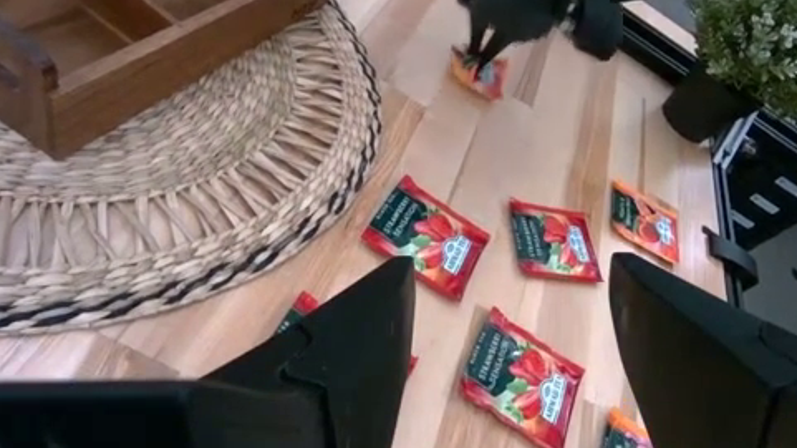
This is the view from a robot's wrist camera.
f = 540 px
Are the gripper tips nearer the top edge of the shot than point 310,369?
yes
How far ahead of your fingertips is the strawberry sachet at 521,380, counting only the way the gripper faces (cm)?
17.4 centimeters
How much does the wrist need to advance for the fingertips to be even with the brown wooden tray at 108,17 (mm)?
233 millimeters
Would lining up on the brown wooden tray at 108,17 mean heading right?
no
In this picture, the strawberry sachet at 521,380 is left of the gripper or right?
right
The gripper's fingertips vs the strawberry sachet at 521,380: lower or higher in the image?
higher
